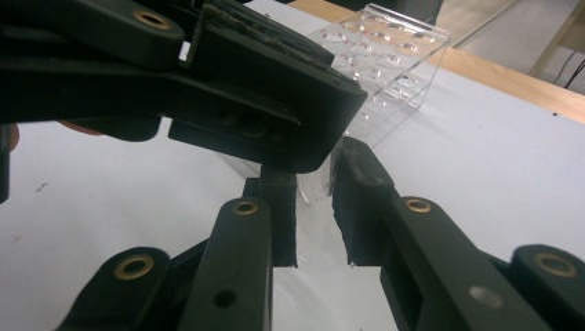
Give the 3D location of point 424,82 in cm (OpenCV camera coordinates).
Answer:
(12.3, -7.8, 27.8)

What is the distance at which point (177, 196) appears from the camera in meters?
0.21

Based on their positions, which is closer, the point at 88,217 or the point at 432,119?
the point at 88,217

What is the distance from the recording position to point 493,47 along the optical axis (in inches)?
73.32

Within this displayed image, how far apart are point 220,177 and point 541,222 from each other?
22.9cm

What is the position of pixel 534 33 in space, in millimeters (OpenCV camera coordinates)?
(1633, -887, 2006)

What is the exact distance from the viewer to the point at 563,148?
0.26 meters

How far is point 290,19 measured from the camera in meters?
0.41

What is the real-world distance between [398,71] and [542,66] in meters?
1.50

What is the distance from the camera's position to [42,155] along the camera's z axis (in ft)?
0.76

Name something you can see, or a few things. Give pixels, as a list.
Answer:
- tube [313,186]

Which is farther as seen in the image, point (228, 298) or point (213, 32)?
point (213, 32)

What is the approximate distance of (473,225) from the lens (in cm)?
20.3

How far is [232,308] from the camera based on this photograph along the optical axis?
47mm

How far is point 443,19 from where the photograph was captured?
6.815 ft

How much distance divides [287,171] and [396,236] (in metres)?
0.04

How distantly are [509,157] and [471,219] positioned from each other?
0.08 metres

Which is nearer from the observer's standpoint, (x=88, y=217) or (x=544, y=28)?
(x=88, y=217)
